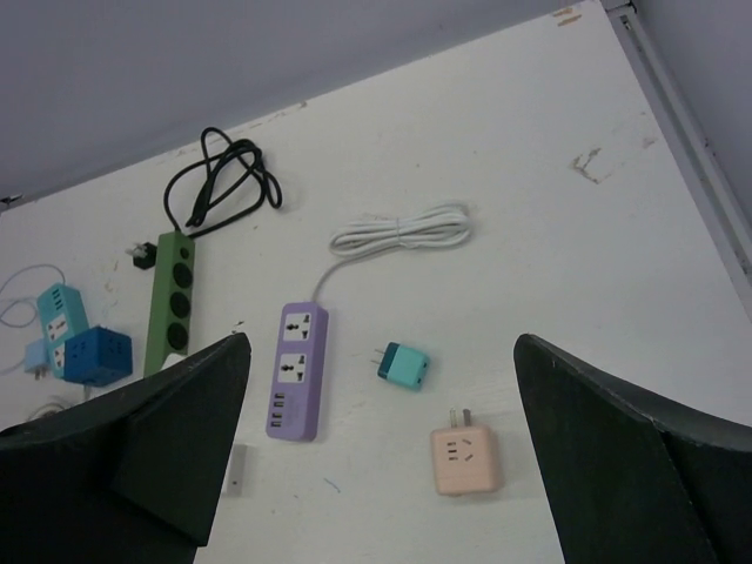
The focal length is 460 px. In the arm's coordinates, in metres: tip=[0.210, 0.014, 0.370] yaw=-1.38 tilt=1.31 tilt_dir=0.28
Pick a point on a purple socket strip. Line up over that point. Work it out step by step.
Purple socket strip: at (301, 341)
Going straight down, the gripper lands at: (493, 440)
Offset right in the picture ≈ -0.210 m
Offset up in the picture ≈ 0.120 m
Picture right, in the arm's axes = (cos(yaw), sin(yaw)) = (cos(-1.38), sin(-1.38)) = (0.190, -0.982)
Picture up, in the arm's axes = (-sin(yaw), cos(yaw)) = (0.982, 0.190)
Move = offset right × picture right + offset up × picture up = -0.210 × (0.190, -0.982) + 0.120 × (0.982, 0.190) = (0.078, 0.229) m
Target = tip + move = (0.210, 0.014) + (0.078, 0.229) = (0.288, 0.243) m
Distance to move = √(0.078² + 0.229²) = 0.242 m
Already lined up (within 0.02 m)? 0.242 ≥ 0.02, so no
